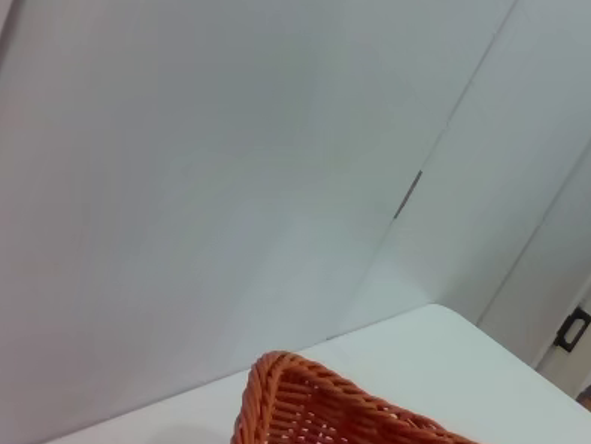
what depth is the spot at pixel 233,256 at
Give it in millimetres.
Answer:
529 millimetres
distance from the spot at pixel 104,197 to the spot at pixel 233,256? Give it in millimetres.
Answer:
135 millimetres
How far from the camera would you say the spot at pixel 104,197 is? Give it in millimetres.
Answer:
408 millimetres
Report the depth value at the spot at pixel 36,218. Give it in millimetres.
Answer:
383 millimetres
Which sits further from the lens, the spot at pixel 206,258 or the spot at pixel 506,60?
Answer:
the spot at pixel 506,60
Guess how far the spot at pixel 293,321 is from the lens. Give it in millimetres.
Answer:
658 millimetres
